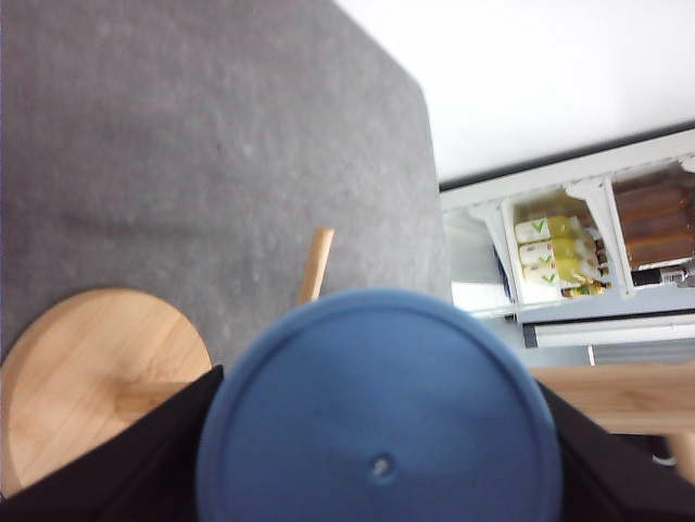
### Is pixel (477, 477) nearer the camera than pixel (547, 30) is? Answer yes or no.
Yes

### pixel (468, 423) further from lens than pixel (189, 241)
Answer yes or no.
No

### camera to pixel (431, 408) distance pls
7.9 cm

